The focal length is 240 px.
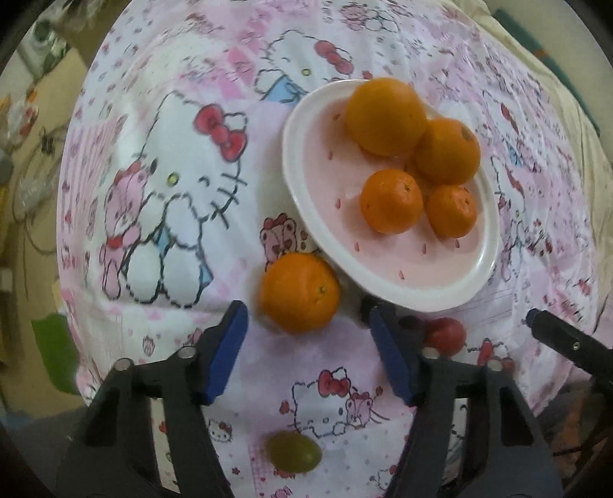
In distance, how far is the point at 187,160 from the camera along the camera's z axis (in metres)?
0.118

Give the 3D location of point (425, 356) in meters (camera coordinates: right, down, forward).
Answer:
(0.041, 0.038, 0.068)

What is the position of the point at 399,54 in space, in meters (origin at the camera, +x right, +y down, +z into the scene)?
(0.106, -0.223, 0.192)

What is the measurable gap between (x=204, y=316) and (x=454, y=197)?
0.183 meters

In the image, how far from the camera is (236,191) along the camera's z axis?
0.133 meters

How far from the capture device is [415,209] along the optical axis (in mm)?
136

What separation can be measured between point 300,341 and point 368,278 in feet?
0.180

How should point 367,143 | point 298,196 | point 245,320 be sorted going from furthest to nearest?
point 367,143, point 298,196, point 245,320

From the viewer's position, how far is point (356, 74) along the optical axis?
187mm

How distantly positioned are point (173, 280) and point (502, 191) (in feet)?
0.976

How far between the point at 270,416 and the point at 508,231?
0.267 metres

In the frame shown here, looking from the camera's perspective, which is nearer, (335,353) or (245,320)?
(245,320)

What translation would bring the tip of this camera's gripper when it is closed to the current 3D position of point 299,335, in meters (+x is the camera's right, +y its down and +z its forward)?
(-0.005, 0.018, 0.003)

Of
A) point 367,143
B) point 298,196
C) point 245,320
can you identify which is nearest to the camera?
point 245,320

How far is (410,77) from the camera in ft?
0.635

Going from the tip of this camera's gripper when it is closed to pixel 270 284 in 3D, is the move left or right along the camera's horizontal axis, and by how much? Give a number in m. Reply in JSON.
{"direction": "left", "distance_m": 0.018}

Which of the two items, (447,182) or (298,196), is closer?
(298,196)

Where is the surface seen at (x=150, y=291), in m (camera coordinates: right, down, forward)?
(-0.085, 0.024, 0.106)

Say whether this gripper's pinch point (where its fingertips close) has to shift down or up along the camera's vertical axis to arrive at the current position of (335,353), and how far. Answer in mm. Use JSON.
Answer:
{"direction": "down", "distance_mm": 33}

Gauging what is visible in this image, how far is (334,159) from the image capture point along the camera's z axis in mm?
166

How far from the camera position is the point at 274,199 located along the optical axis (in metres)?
0.144

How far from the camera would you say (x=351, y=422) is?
127mm

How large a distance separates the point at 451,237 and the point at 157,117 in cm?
23.3

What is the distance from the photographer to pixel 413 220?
14.0 centimetres

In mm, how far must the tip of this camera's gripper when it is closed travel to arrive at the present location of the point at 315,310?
17

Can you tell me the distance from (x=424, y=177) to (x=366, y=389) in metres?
0.172

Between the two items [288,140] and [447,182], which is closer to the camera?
[288,140]
